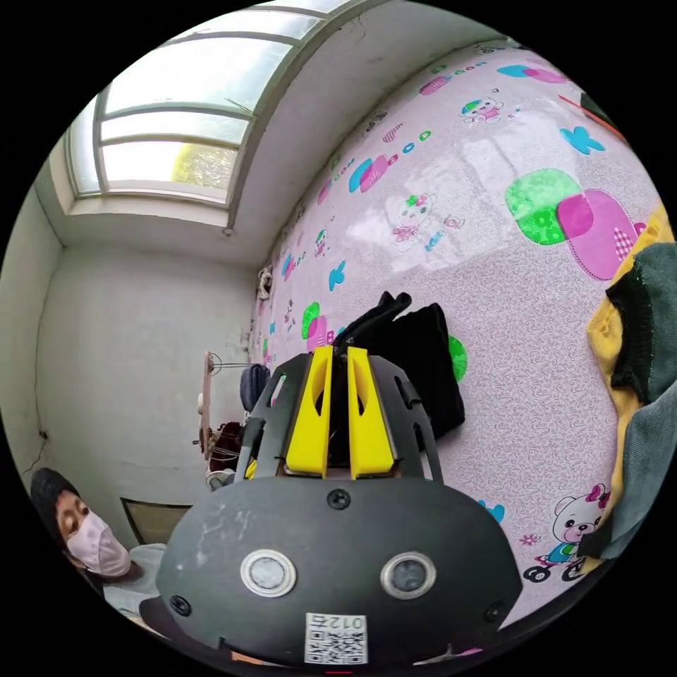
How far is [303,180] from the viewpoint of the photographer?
1.386m

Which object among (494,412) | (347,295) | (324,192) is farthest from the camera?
(324,192)

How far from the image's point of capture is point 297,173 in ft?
4.275

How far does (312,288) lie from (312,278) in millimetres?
69

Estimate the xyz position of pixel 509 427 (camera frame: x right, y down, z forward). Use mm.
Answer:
(311, 146, 268)

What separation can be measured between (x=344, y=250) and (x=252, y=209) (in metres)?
1.602

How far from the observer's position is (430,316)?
39.7cm

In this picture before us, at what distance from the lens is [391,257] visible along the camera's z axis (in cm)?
57.2

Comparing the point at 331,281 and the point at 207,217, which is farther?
the point at 207,217

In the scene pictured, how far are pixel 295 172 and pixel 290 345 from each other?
1491mm

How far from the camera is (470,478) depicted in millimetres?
304

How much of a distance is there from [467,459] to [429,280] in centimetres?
42.1

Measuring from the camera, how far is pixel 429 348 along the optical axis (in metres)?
0.386

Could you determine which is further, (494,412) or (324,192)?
(324,192)

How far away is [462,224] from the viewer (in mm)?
378

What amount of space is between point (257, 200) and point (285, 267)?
867 millimetres

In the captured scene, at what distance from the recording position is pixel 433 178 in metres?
0.442

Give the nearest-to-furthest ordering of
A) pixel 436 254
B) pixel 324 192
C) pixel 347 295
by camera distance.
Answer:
pixel 436 254 → pixel 347 295 → pixel 324 192

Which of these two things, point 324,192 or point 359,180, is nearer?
point 359,180

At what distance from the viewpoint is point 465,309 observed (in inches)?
14.67

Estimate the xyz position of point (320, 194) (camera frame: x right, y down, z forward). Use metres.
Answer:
(-0.144, -1.092, 1.168)

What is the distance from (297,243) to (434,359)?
136.8 cm

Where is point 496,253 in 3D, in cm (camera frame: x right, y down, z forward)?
(32.8, -19.7, 31.2)
